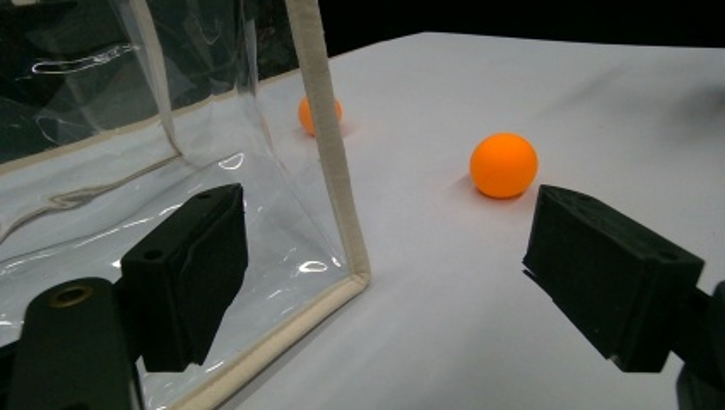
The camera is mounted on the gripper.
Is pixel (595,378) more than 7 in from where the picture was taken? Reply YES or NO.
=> NO
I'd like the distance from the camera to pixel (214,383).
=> 144 mm, roughly.
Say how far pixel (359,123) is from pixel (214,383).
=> It comes to 266 mm.
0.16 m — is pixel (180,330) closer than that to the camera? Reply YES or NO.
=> YES
